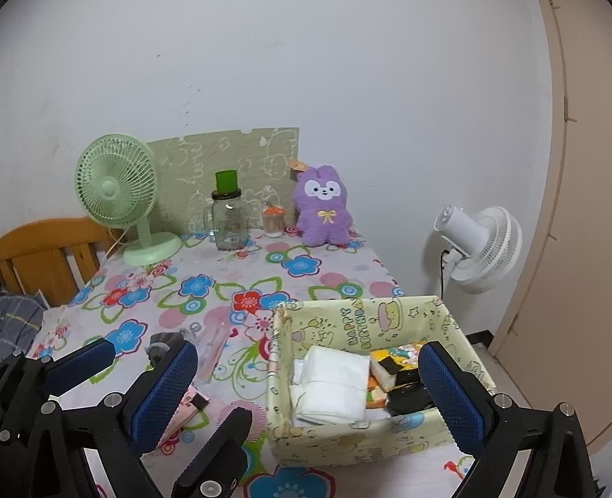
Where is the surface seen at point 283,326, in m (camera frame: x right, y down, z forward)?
(-0.024, 0.080, 0.266)

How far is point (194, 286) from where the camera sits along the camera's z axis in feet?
1.60

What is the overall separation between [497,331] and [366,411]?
1.30 m

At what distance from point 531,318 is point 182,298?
135.7 cm

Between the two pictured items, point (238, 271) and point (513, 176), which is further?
point (513, 176)

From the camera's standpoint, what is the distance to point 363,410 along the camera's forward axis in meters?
0.22

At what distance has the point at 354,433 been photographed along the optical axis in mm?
151

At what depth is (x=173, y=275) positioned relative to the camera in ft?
1.72

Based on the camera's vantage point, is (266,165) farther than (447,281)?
No

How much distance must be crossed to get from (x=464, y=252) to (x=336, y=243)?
39.7 centimetres

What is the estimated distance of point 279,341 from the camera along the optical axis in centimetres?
23.5

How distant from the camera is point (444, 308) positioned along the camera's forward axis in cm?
27.2

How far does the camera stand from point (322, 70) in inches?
23.64

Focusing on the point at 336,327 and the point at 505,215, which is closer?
the point at 336,327

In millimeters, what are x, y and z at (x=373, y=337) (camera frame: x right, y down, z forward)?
(82, 106, 302)

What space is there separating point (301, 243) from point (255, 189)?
20.7cm

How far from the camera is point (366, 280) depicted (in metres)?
0.51
